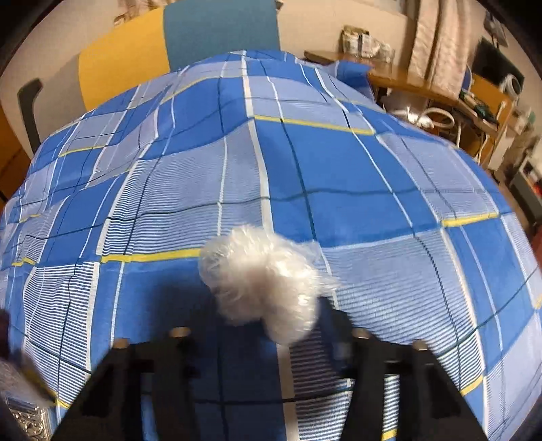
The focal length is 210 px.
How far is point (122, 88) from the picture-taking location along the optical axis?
442mm

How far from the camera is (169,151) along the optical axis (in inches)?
9.60

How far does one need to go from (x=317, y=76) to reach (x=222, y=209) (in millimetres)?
419

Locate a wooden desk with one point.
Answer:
[423, 88]

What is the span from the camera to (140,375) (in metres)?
0.06

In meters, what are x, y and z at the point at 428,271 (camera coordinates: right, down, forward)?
(0.131, 0.028, 0.134)

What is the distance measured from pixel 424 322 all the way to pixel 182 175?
0.27m

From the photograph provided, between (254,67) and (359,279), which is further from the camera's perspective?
(254,67)

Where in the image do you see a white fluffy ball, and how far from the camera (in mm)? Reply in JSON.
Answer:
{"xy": [264, 285], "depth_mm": 103}

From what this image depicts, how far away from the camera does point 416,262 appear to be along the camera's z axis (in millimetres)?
139

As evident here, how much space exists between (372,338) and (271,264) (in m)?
0.06

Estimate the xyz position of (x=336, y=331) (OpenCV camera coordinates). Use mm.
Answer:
(30, 41, 82)

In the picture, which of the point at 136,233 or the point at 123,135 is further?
the point at 123,135

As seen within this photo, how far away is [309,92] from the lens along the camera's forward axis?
0.27 meters

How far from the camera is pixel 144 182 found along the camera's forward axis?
8.25 inches

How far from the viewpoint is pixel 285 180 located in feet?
0.60

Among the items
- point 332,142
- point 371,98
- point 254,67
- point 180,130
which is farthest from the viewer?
point 371,98

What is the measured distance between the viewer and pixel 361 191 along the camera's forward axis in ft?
0.59

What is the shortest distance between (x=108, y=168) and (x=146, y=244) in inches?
11.00
